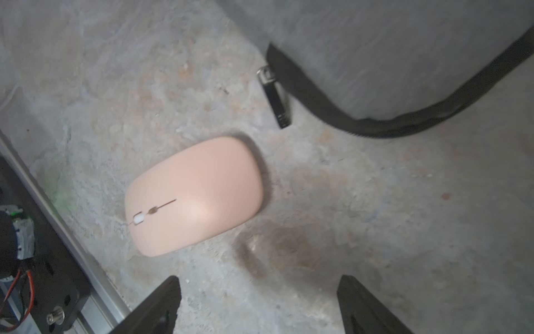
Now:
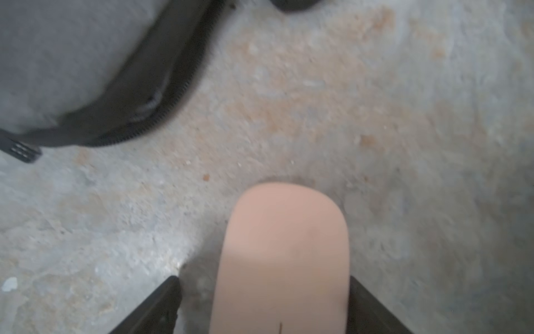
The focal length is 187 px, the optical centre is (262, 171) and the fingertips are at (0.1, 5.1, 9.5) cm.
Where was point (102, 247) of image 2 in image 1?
[317, 218]
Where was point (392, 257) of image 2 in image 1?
out of view
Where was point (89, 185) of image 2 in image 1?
[322, 163]
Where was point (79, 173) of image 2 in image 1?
[318, 150]
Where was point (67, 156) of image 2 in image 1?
[311, 132]
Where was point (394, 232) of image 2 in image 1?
out of view
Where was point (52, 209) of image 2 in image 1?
[286, 172]
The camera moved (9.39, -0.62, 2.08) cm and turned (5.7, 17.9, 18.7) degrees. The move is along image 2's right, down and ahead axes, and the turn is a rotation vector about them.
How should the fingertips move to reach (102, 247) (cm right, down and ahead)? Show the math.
Match in image 1: (317, 218)
Lens distortion: small
Without the rotation = (317, 218) rotated by (-5.7, -17.9, -18.7) degrees = (273, 225)
Shift in x = 273 - 102 = 171 px
Pixels from centre = 273 - 262 = 11 px
Depth = (focal length · move right - pixels from centre · move ahead) / shift = (187 · 9.39 - 11 · 2.08) / 171 = (1755.93 - 22.88) / 171 = 1733.05 / 171 = 10.1 cm
Right of the camera ≈ -8.6 cm
Down from the camera ≈ 3.9 cm
From the fingertips = (right, down, depth) - fingertips = (-8.6, 3.9, 10.1) - (0.1, 5.1, 9.5) = (-8.7, -1.2, 0.6) cm
Between the fingers? no
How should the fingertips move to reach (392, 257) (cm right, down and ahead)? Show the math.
Match in image 1: out of view, so can't triangulate
Depth ≈ 10.1 cm
Right of the camera ≈ 7.1 cm
Down from the camera ≈ 4.3 cm
From the fingertips = (right, down, depth) - fingertips = (7.1, 4.3, 10.1) - (0.1, 5.1, 9.5) = (7.0, -0.8, 0.6) cm
Between the fingers? no
